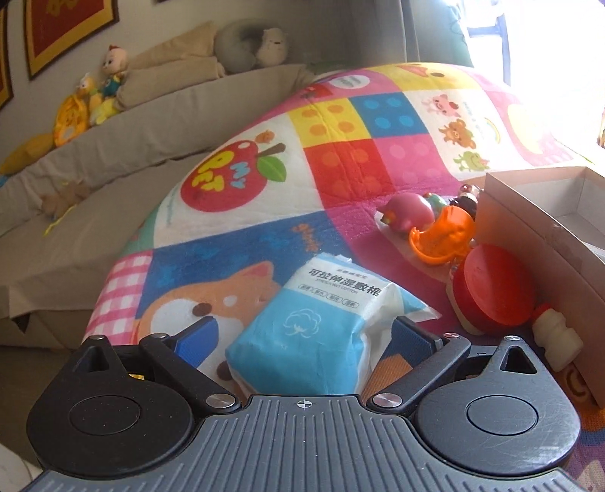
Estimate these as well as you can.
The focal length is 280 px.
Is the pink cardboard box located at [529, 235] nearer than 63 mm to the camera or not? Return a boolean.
False
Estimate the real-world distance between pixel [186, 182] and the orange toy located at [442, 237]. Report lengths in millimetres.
308 mm
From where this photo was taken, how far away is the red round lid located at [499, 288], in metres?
0.146 m
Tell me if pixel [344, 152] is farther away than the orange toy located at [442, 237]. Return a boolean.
True
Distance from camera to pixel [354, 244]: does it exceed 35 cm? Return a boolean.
False
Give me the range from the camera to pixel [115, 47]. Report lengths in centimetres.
82.5 cm
